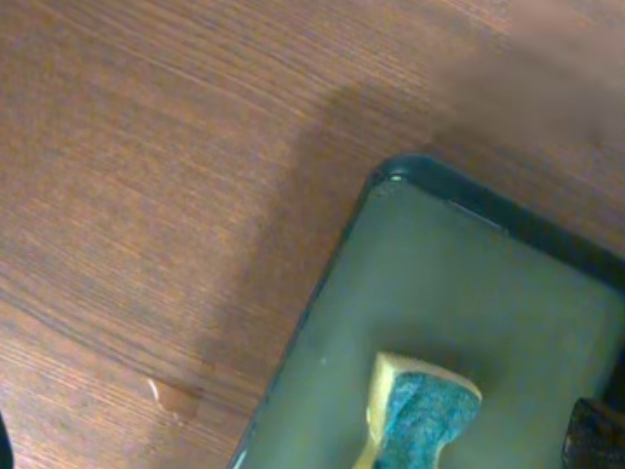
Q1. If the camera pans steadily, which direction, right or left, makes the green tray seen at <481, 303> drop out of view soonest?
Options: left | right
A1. left

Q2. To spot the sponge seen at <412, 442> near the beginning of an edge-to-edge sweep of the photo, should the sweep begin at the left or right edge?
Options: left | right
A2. right

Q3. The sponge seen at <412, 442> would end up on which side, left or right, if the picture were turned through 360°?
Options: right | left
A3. right

